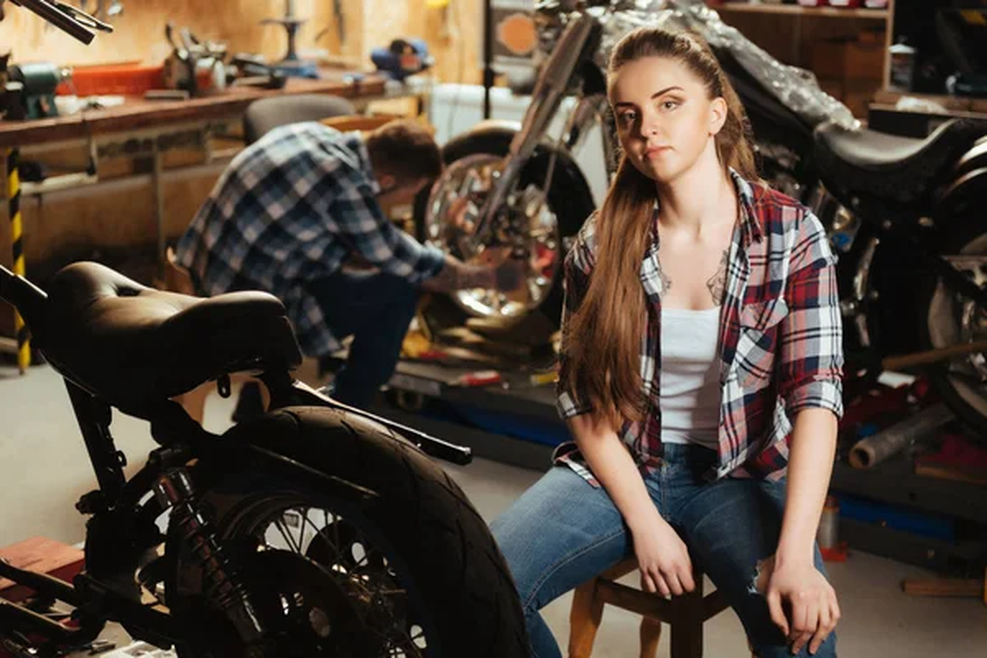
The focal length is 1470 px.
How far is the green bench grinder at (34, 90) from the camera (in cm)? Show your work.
Edge pixels: (8, 79), (63, 78)
Actual span: about 18.0 cm
Span in pixels = sqrt((63 - 8)^2 + (79 - 78)^2) = 55 px
Distance = focal length * actual span / span in pixels = 1470 * 18.0 / 55 = 481.1 cm
